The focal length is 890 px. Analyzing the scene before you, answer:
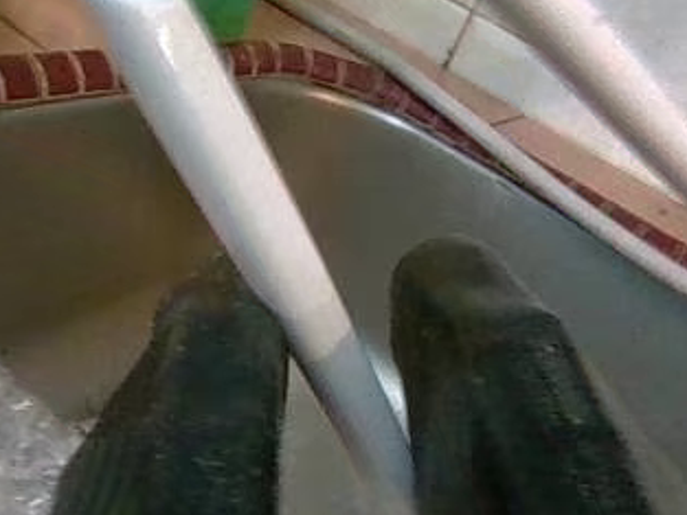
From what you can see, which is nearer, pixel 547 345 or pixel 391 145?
pixel 547 345

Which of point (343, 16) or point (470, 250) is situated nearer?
point (470, 250)

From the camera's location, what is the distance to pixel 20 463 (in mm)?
131

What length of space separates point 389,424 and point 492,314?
19mm

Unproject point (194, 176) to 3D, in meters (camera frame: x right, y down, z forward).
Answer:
(-0.013, -0.007, 0.076)

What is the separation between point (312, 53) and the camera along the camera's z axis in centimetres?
45.8

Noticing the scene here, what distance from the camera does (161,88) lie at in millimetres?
72

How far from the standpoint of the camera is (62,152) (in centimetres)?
33.5

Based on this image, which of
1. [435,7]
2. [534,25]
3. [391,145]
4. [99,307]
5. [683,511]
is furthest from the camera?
[435,7]

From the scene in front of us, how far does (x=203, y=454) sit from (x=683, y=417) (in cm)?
39.6

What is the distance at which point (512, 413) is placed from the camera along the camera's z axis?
6.7 cm

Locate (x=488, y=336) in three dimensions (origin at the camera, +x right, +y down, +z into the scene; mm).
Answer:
(12, 7, 77)

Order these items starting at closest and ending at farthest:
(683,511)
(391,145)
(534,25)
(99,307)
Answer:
(683,511) → (534,25) → (99,307) → (391,145)

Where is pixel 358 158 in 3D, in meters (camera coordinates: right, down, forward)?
(0.007, -0.051, 0.460)

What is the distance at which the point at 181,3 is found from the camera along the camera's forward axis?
0.072 metres

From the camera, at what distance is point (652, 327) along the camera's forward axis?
416mm

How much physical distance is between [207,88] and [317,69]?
1.280ft

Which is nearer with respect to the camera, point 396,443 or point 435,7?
point 396,443

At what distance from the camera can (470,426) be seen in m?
0.069

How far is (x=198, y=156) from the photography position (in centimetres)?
7.5

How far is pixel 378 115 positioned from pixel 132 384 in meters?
0.390

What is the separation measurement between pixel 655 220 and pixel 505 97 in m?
0.118

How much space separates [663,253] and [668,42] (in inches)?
4.92
